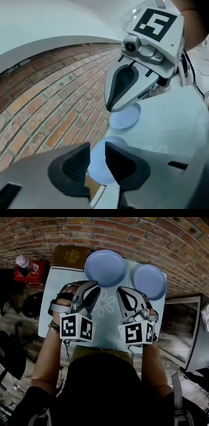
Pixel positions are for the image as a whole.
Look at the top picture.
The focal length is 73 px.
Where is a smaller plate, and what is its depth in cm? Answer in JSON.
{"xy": [125, 118], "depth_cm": 51.9}
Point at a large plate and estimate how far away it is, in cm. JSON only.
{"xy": [98, 172], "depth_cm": 31.6}
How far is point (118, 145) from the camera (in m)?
0.086
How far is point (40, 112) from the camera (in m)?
0.308
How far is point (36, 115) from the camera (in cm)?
29.3
